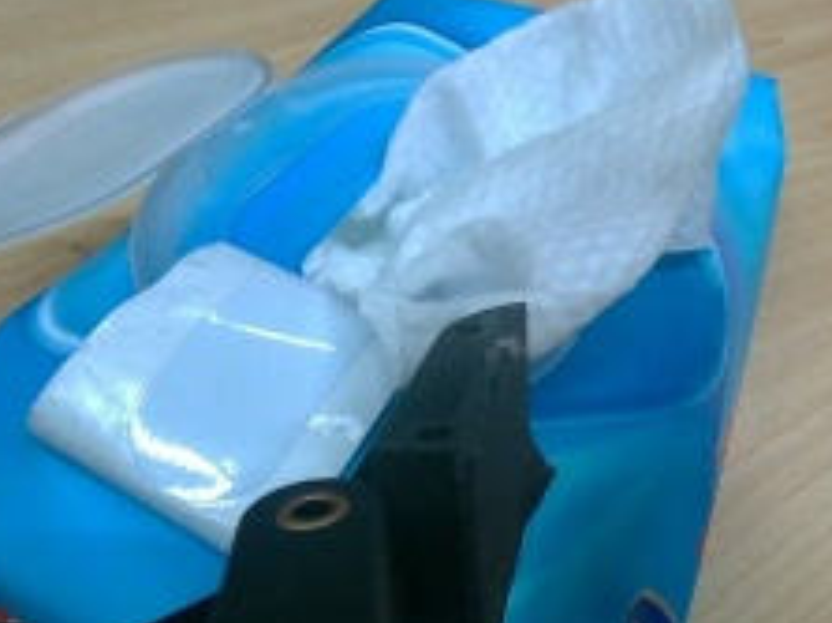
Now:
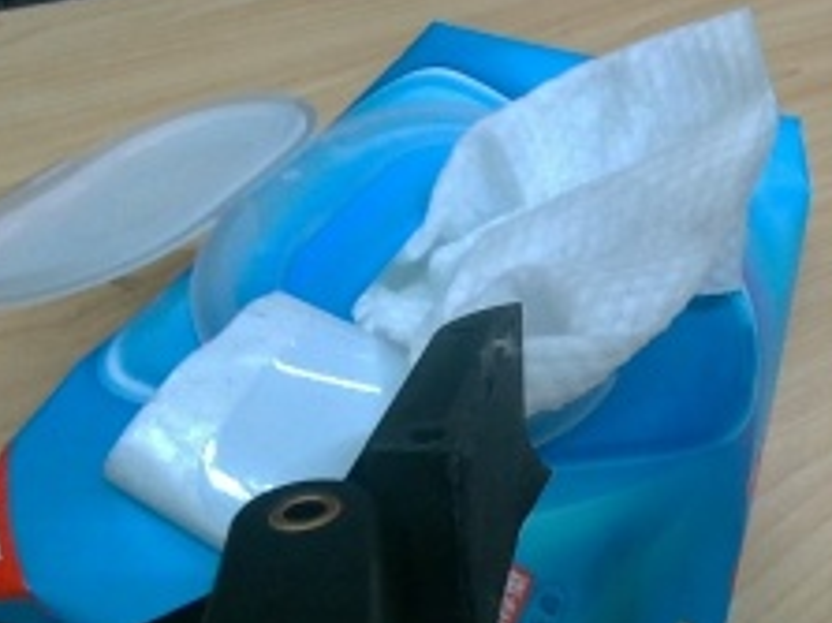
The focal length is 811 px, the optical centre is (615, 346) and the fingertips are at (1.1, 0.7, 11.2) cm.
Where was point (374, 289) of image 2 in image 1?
[327, 243]
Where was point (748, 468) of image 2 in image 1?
[717, 432]
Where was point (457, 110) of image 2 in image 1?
[418, 64]
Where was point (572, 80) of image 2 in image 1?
[535, 28]
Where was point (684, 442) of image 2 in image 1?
[649, 403]
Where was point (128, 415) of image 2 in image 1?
[54, 367]
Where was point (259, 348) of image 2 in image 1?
[197, 299]
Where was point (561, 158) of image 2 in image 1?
[524, 110]
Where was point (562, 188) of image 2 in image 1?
[523, 139]
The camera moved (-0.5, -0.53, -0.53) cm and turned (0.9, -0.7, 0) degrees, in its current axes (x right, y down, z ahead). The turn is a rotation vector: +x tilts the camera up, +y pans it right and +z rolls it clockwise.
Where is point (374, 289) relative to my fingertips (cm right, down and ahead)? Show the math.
In image 1: (327, 243)
Lens distortion: small
Corrected for the turn = (327, 243) rotated by (-0.9, 0.7, 0) degrees = (339, 256)
Disparity in x = 339 - 374 = -35 px
Pixels from centre = 339 - 615 = -276 px
Depth = (focal length * move right - pixels from centre * move ahead) / disparity = (811 * (-0.5) - (-276) * (-0.53)) / (-35) = (-405.5 - 146.28) / (-35) = -551.78 / (-35) = 15.8 cm
Right of the camera = (x - centre x) * depth / focal length = (374 - 615) * 15.8 / 811 = -4.7 cm
Down from the camera = (y - centre y) * depth / focal length = (289 - 346) * 15.8 / 811 = -1.1 cm
From the fingertips = (right, down, depth) - fingertips = (-4.7, -1.1, 15.8) - (1.1, 0.7, 11.2) = (-5.8, -1.8, 4.6) cm
Between the fingers? no
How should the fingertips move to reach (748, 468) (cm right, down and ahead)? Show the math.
In image 1: (717, 432)
Lens distortion: small
Corrected for the turn = (717, 432) rotated by (-0.9, 0.7, 0) degrees = (727, 445)
Disparity in y = 445 - 468 = -23 px
Pixels from centre = 445 - 346 = 99 px
Depth = (focal length * move down - pixels from centre * move ahead) / disparity = (811 * (-0.53) - 99 * (-0.53)) / (-23) = (-429.83 - (-52.47)) / (-23) = -377.36 / (-23) = 16.4 cm
Right of the camera = (x - centre x) * depth / focal length = (748 - 615) * 16.4 / 811 = 2.7 cm
Down from the camera = (y - centre y) * depth / focal length = (468 - 346) * 16.4 / 811 = 2.5 cm
From the fingertips = (right, down, depth) - fingertips = (2.7, 2.5, 16.4) - (1.1, 0.7, 11.2) = (1.6, 1.8, 5.2) cm
Between the fingers? no
